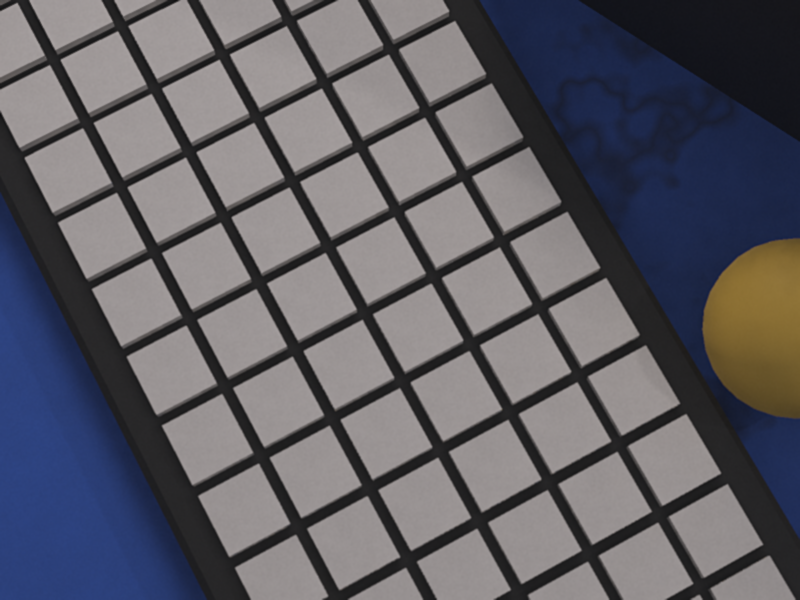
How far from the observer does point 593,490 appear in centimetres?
38.2

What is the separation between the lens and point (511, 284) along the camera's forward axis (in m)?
0.394

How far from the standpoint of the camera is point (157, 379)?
38.8cm

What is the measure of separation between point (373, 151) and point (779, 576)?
0.141 meters

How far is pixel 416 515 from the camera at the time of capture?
0.381 metres

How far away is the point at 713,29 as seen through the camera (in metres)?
0.396

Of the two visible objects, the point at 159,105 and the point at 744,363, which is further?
the point at 159,105

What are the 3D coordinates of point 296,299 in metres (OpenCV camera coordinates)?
(-0.025, 0.000, 0.393)

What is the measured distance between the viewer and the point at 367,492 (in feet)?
1.263

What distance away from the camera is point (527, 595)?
14.94 inches

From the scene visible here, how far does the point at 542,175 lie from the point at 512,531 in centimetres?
8.8

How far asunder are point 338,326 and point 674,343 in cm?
8.2

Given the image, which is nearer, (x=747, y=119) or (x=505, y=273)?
(x=505, y=273)

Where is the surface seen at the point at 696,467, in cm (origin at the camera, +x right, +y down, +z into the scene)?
(7.0, 4.0, 38.3)

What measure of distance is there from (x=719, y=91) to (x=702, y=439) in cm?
9.5

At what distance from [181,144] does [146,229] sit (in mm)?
23

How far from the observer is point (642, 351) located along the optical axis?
15.35 inches

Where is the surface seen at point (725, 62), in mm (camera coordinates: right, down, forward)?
(82, -60, 407)

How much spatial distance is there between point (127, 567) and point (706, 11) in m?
0.194

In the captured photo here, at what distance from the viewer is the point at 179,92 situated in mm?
405
